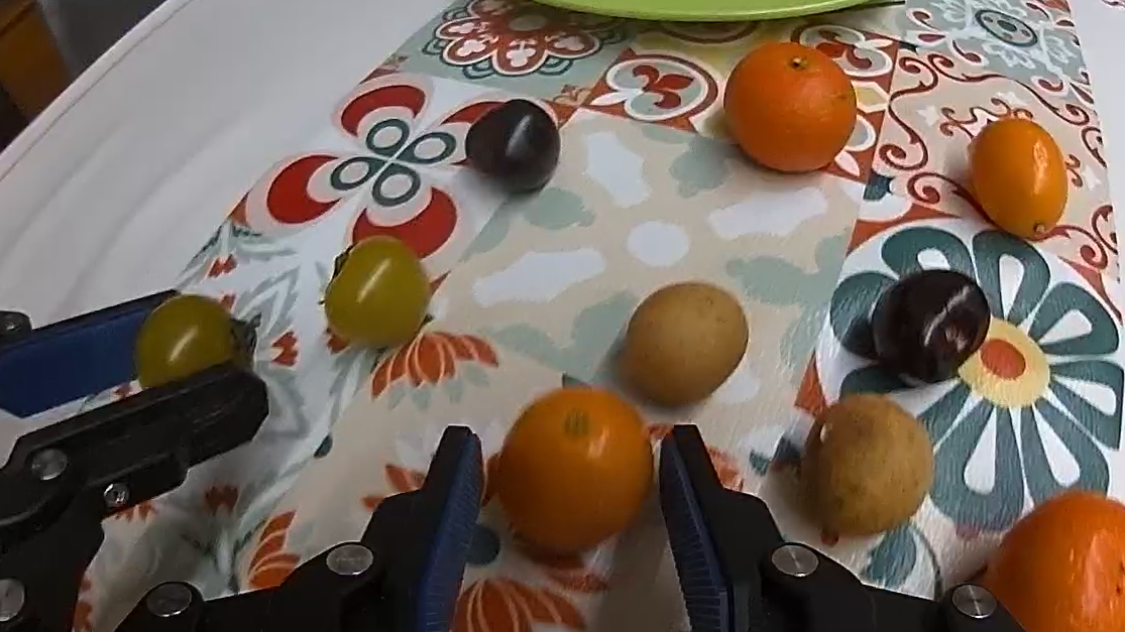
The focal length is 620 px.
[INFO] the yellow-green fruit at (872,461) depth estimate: 4.0 in
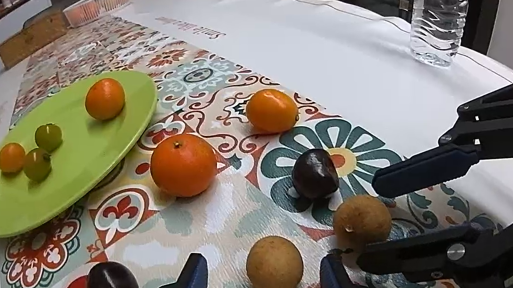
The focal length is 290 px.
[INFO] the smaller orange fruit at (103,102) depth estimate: 8.6 in
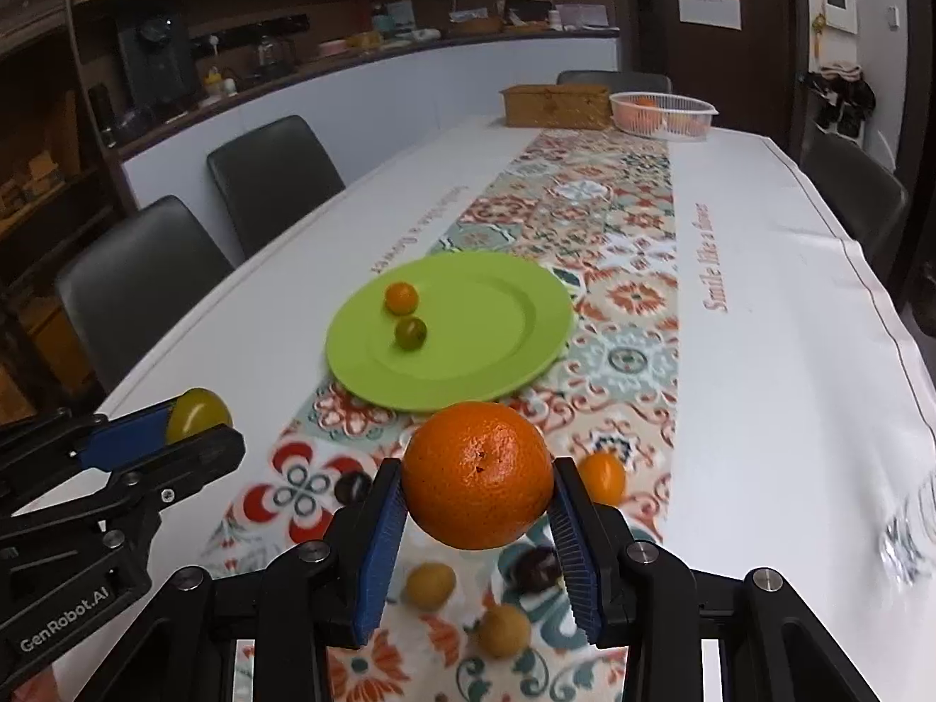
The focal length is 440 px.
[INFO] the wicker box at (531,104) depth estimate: 36.8 in
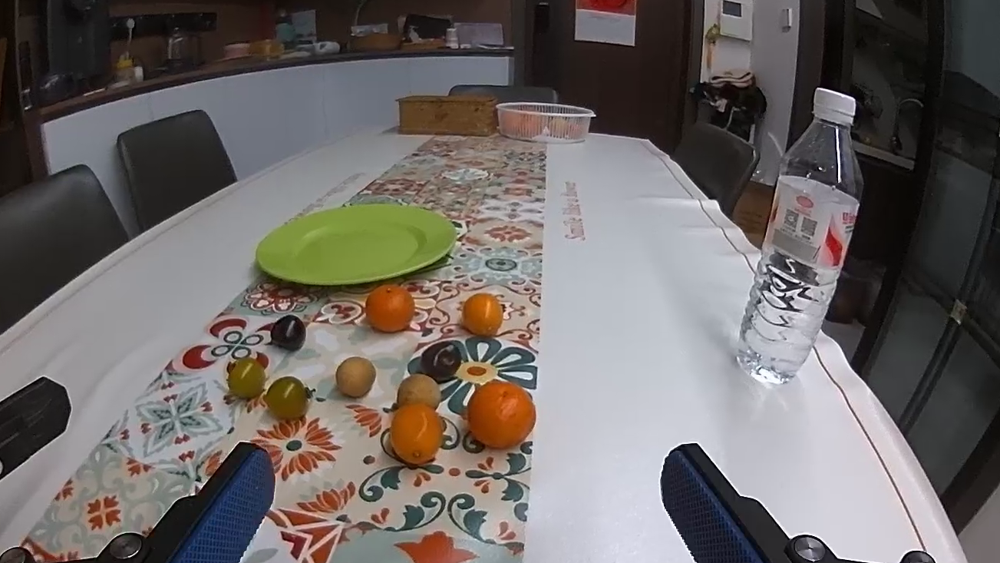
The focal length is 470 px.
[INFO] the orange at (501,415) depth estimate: 10.1 in
